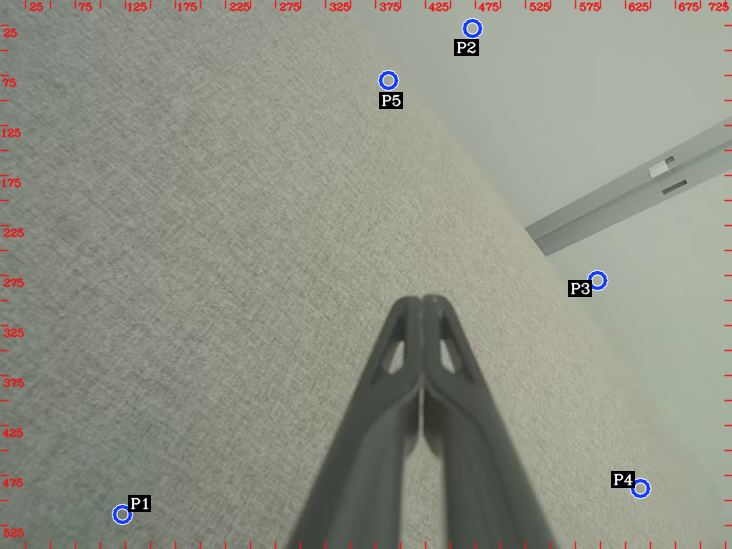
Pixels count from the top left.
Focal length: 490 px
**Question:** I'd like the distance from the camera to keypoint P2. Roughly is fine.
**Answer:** 63cm from the camera.

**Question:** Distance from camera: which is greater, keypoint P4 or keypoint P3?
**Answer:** Keypoint P3, I'd say.

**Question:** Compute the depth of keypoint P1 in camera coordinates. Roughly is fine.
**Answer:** Roughly 13cm from the viewpoint.

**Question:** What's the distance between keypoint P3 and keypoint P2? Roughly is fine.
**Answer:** My estimate is 47cm.

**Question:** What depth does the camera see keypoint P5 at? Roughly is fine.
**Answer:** 36cm or so.

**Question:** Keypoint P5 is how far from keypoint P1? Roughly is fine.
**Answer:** About 32cm apart.

